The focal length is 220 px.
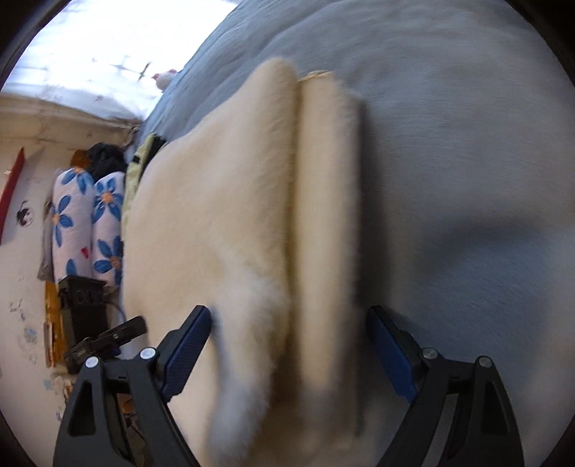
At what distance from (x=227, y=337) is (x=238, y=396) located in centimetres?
3.0

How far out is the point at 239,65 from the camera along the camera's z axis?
0.870 ft

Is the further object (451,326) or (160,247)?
(160,247)

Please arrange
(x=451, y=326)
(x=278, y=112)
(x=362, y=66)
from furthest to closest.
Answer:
(x=362, y=66) → (x=278, y=112) → (x=451, y=326)

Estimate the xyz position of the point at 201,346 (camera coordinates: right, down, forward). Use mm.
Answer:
(-43, 48, 94)

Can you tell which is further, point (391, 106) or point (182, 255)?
point (182, 255)

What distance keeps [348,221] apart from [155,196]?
0.18m

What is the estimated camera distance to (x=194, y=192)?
0.453 ft

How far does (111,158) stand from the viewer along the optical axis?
0.87 m

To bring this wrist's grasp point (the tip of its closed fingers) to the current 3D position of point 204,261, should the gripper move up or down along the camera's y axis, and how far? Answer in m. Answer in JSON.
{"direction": "up", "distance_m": 0.028}

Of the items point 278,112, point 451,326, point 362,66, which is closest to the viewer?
point 451,326

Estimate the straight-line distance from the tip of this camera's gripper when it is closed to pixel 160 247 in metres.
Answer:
0.12

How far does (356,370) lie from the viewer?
102 millimetres

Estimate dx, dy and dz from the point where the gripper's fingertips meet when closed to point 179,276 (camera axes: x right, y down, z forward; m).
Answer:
(-0.077, -0.017, 0.009)

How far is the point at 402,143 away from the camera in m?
0.10

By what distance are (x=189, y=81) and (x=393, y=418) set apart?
70.9 centimetres

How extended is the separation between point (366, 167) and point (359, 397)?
13.1 centimetres

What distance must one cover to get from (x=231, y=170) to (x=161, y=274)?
0.10m

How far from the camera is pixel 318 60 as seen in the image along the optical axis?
6.02 inches

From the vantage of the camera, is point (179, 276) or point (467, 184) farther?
point (179, 276)

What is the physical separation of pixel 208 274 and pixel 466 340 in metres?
0.14

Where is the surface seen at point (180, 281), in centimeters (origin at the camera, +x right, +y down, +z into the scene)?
(-7.4, 2.3, 13.7)

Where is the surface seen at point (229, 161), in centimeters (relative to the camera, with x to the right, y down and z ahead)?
(-3.4, -4.9, 11.5)

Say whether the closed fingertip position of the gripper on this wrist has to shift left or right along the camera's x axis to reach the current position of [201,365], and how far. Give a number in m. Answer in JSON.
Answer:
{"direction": "left", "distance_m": 0.053}

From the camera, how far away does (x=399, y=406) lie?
0.08m

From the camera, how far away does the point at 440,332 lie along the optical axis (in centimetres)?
8.0

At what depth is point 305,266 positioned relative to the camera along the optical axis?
0.09 metres
